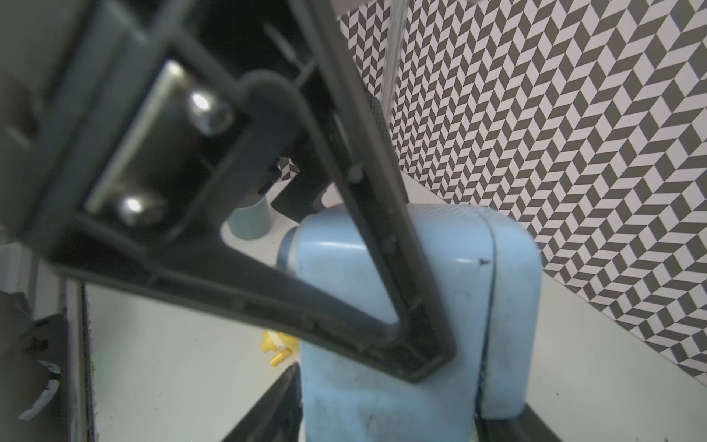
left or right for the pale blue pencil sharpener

right

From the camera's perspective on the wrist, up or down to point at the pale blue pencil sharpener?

up

